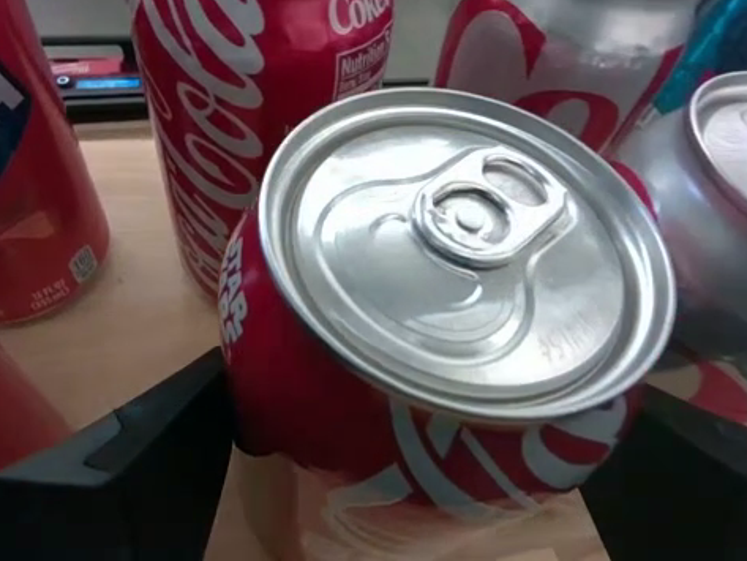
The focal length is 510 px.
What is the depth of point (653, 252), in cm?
6.9
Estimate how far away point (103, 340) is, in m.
0.181
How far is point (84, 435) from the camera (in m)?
0.067
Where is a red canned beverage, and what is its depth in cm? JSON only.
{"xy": [447, 299], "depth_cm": 6.2}
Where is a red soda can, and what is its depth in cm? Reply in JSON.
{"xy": [255, 57], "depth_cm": 10.7}
